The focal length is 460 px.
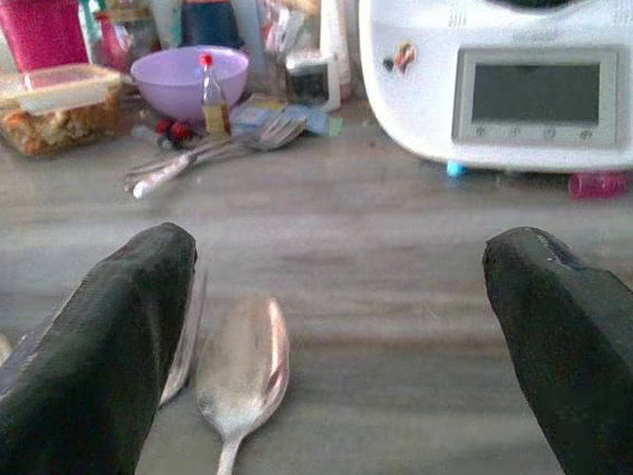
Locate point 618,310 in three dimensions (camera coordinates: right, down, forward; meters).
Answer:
(0.044, 0.011, 0.067)

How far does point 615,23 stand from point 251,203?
0.304 metres

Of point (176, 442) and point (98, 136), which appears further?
point (98, 136)

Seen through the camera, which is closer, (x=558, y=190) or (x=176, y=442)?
(x=176, y=442)

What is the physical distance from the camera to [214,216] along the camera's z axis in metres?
0.331

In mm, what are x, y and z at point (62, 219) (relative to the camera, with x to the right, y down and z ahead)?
(-194, -14, 336)

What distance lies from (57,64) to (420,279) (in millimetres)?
547

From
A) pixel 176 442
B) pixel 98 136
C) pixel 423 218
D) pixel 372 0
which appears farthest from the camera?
pixel 98 136

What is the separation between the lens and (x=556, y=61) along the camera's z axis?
34.0 cm

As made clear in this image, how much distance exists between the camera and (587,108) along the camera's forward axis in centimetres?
32.8

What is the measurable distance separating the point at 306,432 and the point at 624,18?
0.368 m

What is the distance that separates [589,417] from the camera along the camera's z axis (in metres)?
0.068

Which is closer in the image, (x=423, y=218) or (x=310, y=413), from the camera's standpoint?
(x=310, y=413)

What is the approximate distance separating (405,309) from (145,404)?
0.572 feet

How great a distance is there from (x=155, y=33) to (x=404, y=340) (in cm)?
60.0

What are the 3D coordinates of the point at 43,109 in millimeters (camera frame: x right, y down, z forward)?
(-265, -124, 423)

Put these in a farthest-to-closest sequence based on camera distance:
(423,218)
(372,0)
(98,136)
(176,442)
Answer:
1. (98,136)
2. (372,0)
3. (423,218)
4. (176,442)

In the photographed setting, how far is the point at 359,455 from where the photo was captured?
0.545ft

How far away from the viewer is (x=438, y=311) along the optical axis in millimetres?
230

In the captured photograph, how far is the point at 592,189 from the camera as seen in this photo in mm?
326

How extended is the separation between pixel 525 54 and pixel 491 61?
0.025 m

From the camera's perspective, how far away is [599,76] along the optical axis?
330 millimetres

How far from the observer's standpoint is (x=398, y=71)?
14.49 inches
